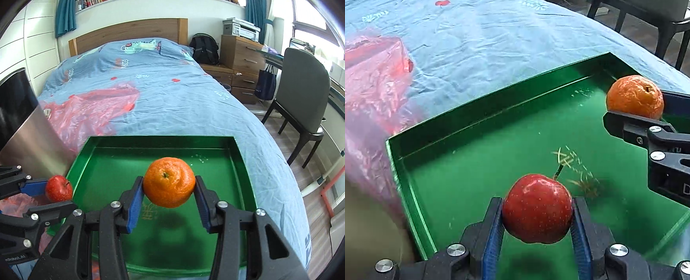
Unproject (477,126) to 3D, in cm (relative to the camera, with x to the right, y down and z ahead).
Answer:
(-4.4, -1.6, 26.4)

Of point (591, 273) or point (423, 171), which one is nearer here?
point (591, 273)

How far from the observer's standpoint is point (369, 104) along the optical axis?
233 millimetres

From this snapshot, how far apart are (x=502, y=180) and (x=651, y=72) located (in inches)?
10.80

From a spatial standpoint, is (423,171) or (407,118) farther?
(407,118)

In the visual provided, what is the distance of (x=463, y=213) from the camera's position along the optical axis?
205 mm

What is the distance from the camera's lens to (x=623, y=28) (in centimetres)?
153.2

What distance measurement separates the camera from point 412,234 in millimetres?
160

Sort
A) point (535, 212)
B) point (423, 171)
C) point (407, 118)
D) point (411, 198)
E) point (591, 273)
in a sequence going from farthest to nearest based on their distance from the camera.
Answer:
point (407, 118) → point (423, 171) → point (411, 198) → point (535, 212) → point (591, 273)

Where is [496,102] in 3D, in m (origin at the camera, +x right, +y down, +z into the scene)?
(-0.023, -0.041, 0.265)

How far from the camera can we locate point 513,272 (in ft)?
0.569

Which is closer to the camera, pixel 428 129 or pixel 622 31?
pixel 428 129

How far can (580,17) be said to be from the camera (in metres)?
0.454

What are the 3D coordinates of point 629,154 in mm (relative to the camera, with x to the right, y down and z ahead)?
(119, 15, 240)

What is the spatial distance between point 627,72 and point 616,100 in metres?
0.162

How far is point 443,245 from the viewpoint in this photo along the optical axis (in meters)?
0.186

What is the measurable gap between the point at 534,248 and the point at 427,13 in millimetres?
537

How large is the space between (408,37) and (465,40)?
13.1cm

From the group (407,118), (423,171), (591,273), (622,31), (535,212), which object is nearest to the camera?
(591,273)

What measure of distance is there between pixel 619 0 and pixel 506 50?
2.645 ft

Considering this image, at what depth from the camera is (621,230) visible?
190 millimetres

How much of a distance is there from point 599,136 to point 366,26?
593 mm

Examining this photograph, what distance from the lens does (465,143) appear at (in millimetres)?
252
